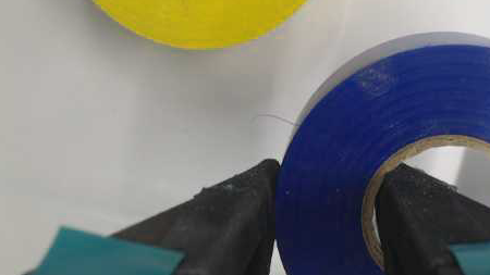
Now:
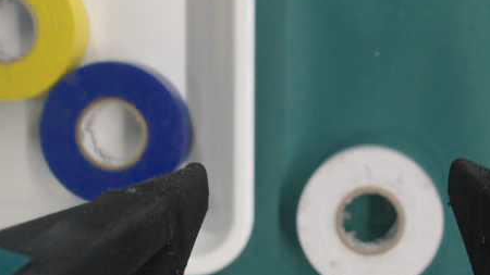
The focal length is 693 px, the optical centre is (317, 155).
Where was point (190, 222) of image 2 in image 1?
on the gripper
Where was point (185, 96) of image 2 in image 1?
hidden
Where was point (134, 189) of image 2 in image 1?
on the gripper
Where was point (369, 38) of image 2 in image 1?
out of view
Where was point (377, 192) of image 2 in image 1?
out of view
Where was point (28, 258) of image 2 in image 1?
on the gripper
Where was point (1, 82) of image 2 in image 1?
[169, 8]
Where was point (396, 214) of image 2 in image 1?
out of view
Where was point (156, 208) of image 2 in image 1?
on the gripper
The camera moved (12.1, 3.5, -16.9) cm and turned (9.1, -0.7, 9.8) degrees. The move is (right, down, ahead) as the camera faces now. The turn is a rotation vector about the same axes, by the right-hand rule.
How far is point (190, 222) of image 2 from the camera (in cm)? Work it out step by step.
Same point in image 1: it moves with the camera, so can't triangulate
Depth by eye ≈ 15.5 cm
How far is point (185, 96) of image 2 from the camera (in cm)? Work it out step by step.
Same point in image 1: hidden, so can't triangulate
Depth by eye ≈ 37.1 cm
